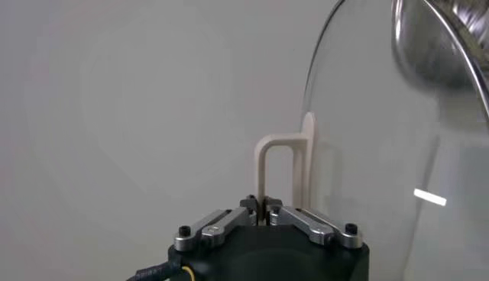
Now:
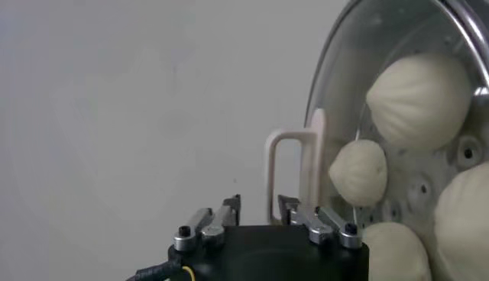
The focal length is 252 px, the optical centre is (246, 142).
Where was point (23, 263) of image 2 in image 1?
[73, 129]
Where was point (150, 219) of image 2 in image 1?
[201, 88]
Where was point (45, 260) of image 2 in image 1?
[94, 127]
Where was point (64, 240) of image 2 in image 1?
[112, 108]
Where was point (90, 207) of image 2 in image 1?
[140, 73]
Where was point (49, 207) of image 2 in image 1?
[99, 71]
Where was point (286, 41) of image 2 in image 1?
out of view
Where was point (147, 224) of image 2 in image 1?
[198, 94]
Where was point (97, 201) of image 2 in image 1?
[147, 68]
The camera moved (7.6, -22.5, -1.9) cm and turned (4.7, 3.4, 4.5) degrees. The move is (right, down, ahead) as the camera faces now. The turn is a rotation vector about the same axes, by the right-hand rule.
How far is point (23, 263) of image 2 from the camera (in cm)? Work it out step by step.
Same point in image 1: (73, 129)
Lens distortion: small
Corrected for the turn = (73, 129) rotated by (-4.7, -3.4, -4.5) degrees = (50, 164)
Disparity in y = 164 − 263 = -99 px
Pixels from centre = 164 − 142 = 22 px
Depth = (focal length × move down − pixels from centre × move ahead) ÷ disparity = (252 × (-22.5) − 22 × (-1.9)) ÷ (-99) = (-5670 − (-41.8)) ÷ (-99) = -5628.2 ÷ (-99) = 56.9 cm
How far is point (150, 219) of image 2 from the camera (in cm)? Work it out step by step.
Same point in image 1: (201, 88)
Lens distortion: small
Corrected for the turn = (201, 88) rotated by (-4.7, -3.4, -4.5) degrees = (183, 113)
Disparity in y = 113 − 219 = -106 px
Pixels from centre = 113 − 142 = -29 px
Depth = (focal length × move down − pixels from centre × move ahead) ÷ disparity = (252 × (-22.5) − (-29) × (-1.9)) ÷ (-106) = (-5670 − 55.1) ÷ (-106) = -5725.1 ÷ (-106) = 54.0 cm
